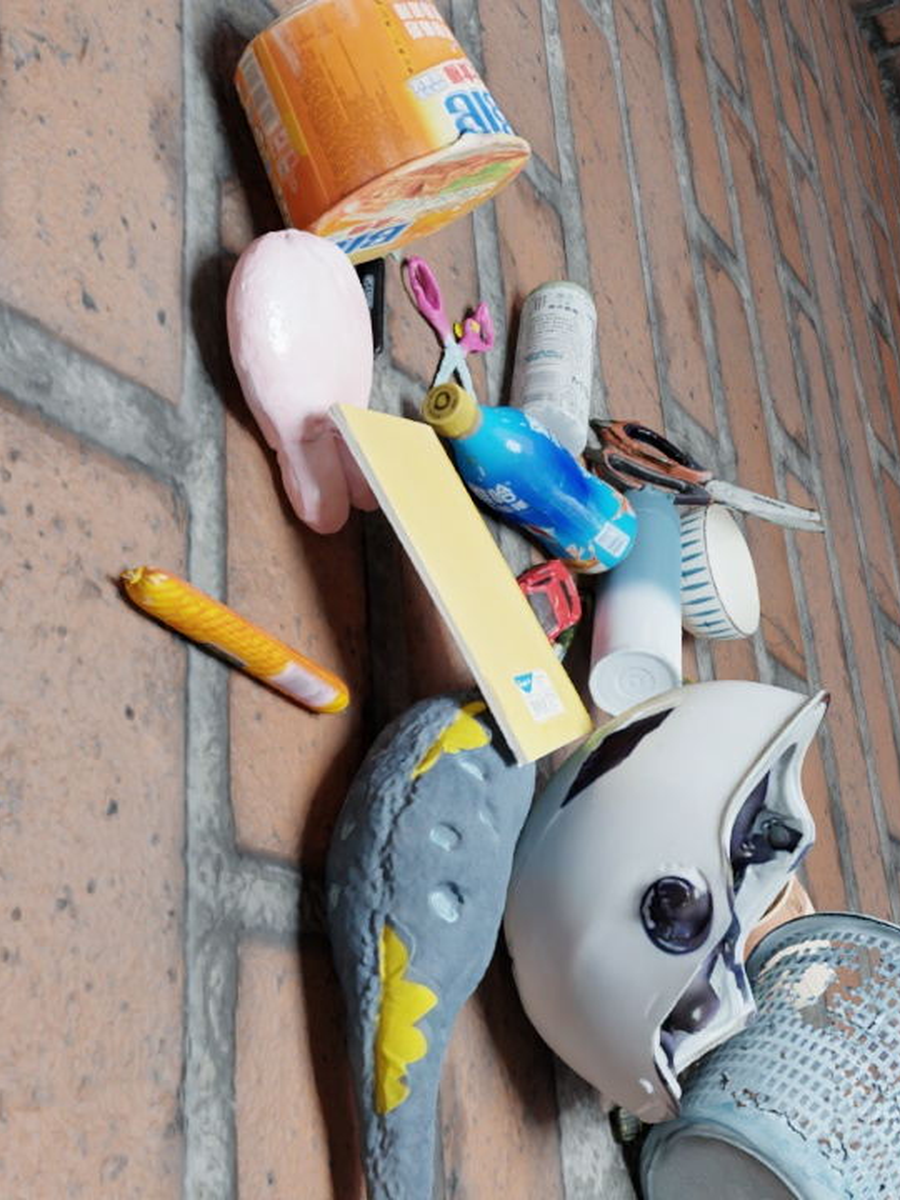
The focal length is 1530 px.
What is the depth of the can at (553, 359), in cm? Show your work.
Edges: (571, 282), (556, 441)
Actual size across the view ≈ 11.7 cm
Apparent size = √((571 − 556)² + (441 − 282)²) = 160 px
Distance from the camera = focal length × actual size ÷ apparent size = 1530 × 11.7 ÷ 160 = 111.9 cm
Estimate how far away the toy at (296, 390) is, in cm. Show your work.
Edges: (284, 229), (328, 534)
Actual size across the view ≈ 16.5 cm
Apparent size = √((328 − 284)² + (534 − 229)²) = 308 px
Distance from the camera = focal length × actual size ÷ apparent size = 1530 × 16.5 ÷ 308 = 82.0 cm
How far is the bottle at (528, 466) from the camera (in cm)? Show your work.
Edges: (426, 393), (622, 561)
Actual size across the view ≈ 17.3 cm
Apparent size = √((622 − 426)² + (561 − 393)²) = 258 px
Distance from the camera = focal length × actual size ÷ apparent size = 1530 × 17.3 ÷ 258 = 102.6 cm
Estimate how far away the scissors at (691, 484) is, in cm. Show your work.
Edges: (593, 419), (820, 531)
Actual size across the view ≈ 20.8 cm
Apparent size = √((820 − 593)² + (531 − 419)²) = 253 px
Distance from the camera = focal length × actual size ÷ apparent size = 1530 × 20.8 ÷ 253 = 125.8 cm
